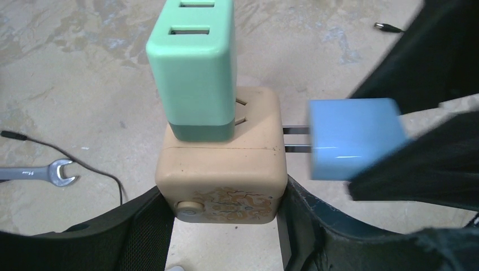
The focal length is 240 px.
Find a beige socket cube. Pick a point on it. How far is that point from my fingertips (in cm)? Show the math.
Where the fingertips would meet: pixel (230, 177), depth: about 14.8 cm
Beige socket cube: pixel (222, 179), depth: about 9.6 cm
Forward = object depth - fingertip depth = 9.6 - 14.8 = -5.2 cm
Right of the fingertips: about 0.0 cm
Down from the fingertips: about -0.8 cm
Distance = sqrt(forward^2 + right^2 + down^2) = sqrt((-5.2)^2 + 0.0^2 + (-0.8)^2) = 5.3 cm
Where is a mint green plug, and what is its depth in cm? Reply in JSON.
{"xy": [192, 42], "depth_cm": 7.1}
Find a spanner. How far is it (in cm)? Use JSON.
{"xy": [48, 173], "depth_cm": 28.6}
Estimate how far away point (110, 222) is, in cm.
7.6
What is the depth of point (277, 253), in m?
0.28
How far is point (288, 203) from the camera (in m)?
0.12
